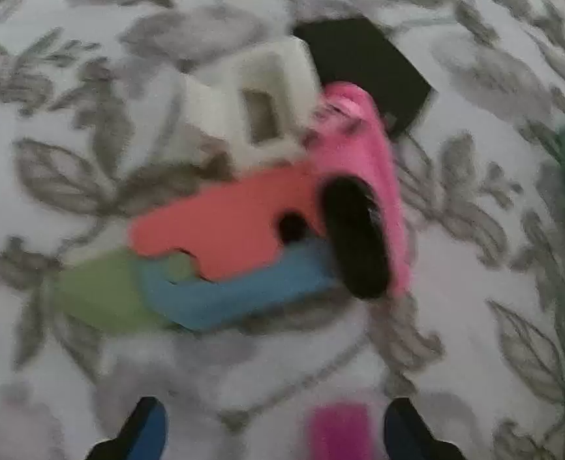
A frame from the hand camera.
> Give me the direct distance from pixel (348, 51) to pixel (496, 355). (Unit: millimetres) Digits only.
132
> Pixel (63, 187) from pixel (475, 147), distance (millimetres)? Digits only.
179
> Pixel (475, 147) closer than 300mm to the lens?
yes
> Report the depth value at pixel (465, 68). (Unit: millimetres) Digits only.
186
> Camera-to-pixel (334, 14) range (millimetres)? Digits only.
188
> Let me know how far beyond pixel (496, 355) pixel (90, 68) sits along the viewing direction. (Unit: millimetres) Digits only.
27
